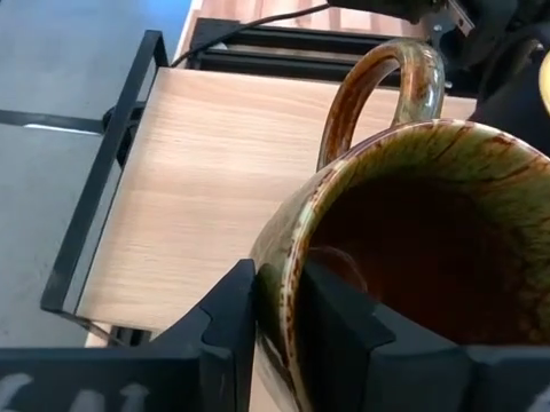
In the image, to point at the dark mug at (540,93), up or down for the end effector?
[A] down [B] up
Answer:
B
In the image, to point at the handle at (405,55), up or down for the end effector?
[A] down [B] up
Answer:
B
Side offset from my fingertips to the dark mug at (540,93)?
[A] 100mm left [B] 100mm right
Answer:
B
how far do I still have to push forward to be even with the handle at (405,55)
[A] 25mm [B] 44mm
Answer:
A
How far to the side of the end effector does the handle at (405,55) lie?
[A] 40mm left [B] 40mm right
Answer:
B
